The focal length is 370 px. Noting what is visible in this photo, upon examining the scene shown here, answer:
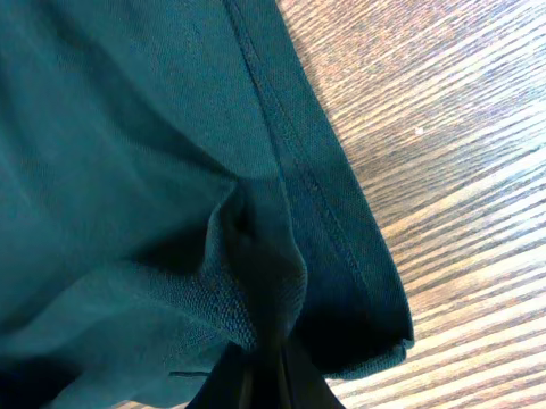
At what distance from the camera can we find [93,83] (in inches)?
5.84

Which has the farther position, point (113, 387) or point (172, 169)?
point (113, 387)

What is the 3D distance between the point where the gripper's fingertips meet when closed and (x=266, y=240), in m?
0.054

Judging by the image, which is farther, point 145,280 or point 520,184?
point 145,280

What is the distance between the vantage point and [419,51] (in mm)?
126

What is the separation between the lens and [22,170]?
169 millimetres

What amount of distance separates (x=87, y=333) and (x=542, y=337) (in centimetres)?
21.0

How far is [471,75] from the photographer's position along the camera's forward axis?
12.4 cm

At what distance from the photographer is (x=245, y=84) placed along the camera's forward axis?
0.135 metres

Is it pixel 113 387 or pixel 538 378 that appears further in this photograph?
pixel 113 387

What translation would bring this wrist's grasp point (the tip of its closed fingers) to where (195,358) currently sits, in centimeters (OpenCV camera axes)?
(-3.6, 3.8, 7.8)

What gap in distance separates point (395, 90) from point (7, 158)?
0.172 metres

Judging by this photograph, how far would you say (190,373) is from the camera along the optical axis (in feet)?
0.582

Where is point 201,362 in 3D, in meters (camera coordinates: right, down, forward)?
(-0.033, 0.074, 0.173)

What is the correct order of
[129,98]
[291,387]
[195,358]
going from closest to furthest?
[291,387]
[129,98]
[195,358]

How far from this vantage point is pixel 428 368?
0.159 meters

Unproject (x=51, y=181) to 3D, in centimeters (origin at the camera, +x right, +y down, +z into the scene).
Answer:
(-10.2, -1.1, 16.9)

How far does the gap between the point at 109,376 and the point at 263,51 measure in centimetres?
17.8

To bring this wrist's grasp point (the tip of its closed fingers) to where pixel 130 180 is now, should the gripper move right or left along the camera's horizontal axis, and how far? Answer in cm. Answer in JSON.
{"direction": "left", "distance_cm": 6.1}

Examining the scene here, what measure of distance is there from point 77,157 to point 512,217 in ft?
0.584

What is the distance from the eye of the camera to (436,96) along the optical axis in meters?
0.129

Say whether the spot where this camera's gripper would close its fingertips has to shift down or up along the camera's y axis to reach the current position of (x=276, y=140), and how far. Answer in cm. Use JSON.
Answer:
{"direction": "up", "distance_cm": 5.9}

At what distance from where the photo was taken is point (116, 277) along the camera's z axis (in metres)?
0.170

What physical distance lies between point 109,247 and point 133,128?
0.191 ft

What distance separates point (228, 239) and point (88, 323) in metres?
0.102

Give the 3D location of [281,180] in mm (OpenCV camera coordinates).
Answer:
(3, -9, 141)

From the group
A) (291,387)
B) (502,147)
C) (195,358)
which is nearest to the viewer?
(291,387)
